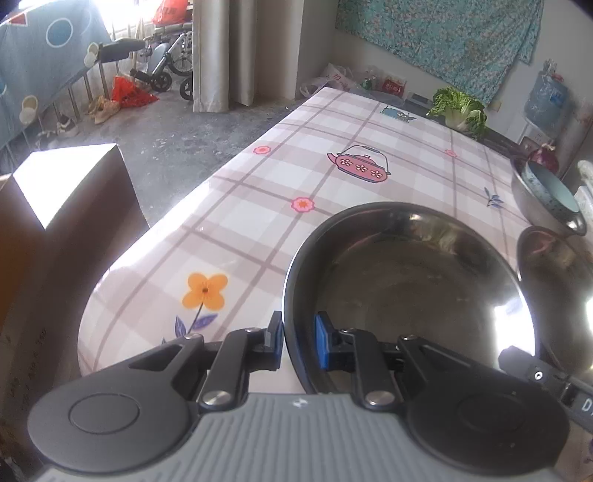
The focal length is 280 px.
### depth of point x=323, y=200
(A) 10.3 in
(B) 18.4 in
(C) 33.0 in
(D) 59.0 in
(A)

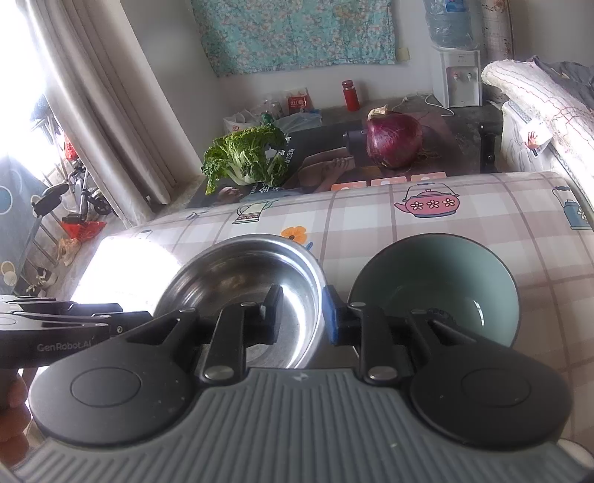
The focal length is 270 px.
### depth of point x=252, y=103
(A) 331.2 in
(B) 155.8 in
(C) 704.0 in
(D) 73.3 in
(D)

